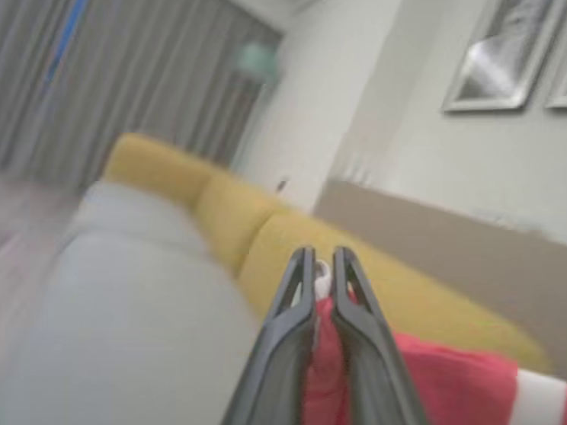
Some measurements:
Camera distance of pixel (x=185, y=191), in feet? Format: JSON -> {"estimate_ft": 8.6}
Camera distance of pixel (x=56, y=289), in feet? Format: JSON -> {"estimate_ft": 3.0}
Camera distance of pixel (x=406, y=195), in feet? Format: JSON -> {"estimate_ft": 5.5}
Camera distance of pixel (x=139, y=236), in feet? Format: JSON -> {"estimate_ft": 4.7}
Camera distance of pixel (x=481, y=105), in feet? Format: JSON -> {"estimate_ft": 4.8}
